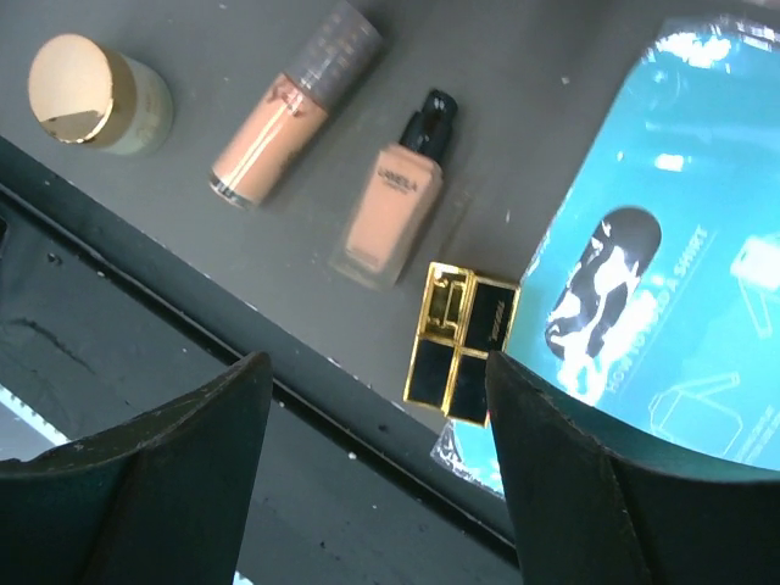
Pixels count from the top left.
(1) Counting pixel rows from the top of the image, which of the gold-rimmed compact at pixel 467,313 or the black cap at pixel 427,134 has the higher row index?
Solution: the gold-rimmed compact
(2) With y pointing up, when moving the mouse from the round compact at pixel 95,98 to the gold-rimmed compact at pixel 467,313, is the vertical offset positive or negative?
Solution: negative
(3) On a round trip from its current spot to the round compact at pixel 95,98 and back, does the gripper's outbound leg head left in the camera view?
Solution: yes
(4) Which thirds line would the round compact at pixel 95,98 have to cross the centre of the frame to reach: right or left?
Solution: right
